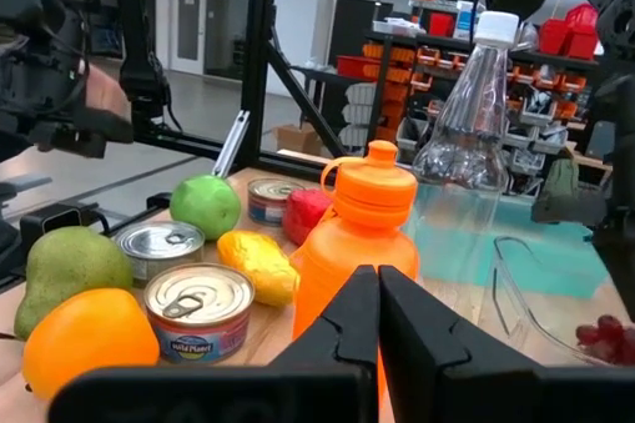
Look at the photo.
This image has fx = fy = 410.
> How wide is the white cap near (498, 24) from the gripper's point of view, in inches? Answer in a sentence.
The span of the white cap near (498, 24) from edge to edge is 1.2 in.
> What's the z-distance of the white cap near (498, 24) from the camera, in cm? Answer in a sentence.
The white cap near (498, 24) appears at a camera distance of 31.5 cm.
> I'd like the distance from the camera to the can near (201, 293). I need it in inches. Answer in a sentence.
The estimated depth of the can near (201, 293) from the camera is 13.1 in.
